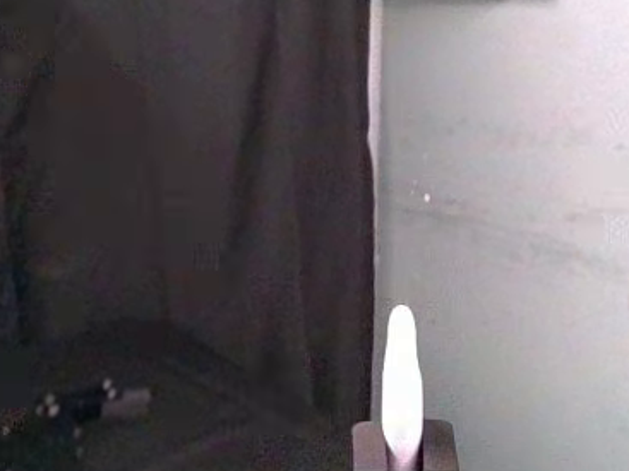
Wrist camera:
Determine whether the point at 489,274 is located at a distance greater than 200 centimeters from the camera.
No
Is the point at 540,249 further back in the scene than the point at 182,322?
No
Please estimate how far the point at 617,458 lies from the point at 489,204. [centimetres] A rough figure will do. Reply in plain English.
Somewhere around 35 centimeters.
